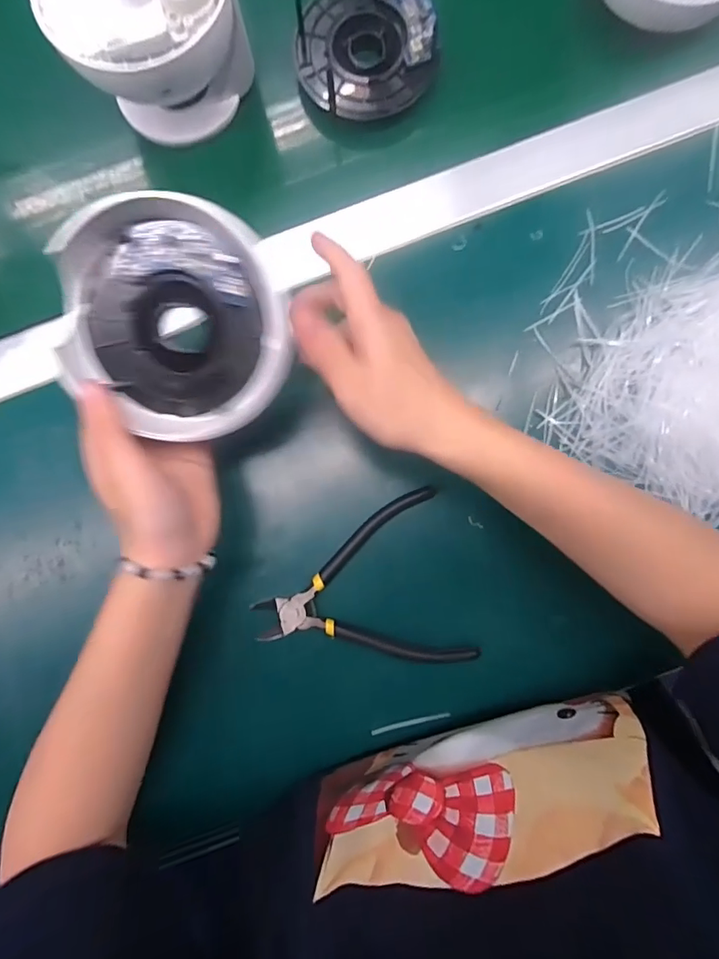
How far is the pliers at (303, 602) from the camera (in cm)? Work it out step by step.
Opposite edges: (251, 606), (480, 654)
True size across the view ≈ 16.2 cm
Apparent size = √((480 − 251)² + (654 − 606)²) = 234 px
Focal length ≈ 480 px
Distance from the camera = focal length × true size / apparent size = 480 × 16.2 / 234 = 33.2 cm
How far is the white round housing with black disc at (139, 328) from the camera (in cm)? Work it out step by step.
Opposite edges: (172, 192), (172, 443)
True size across the view ≈ 14.2 cm
Apparent size = 443 − 192 = 251 px
Distance from the camera = focal length × true size / apparent size = 480 × 14.2 / 251 = 27.2 cm
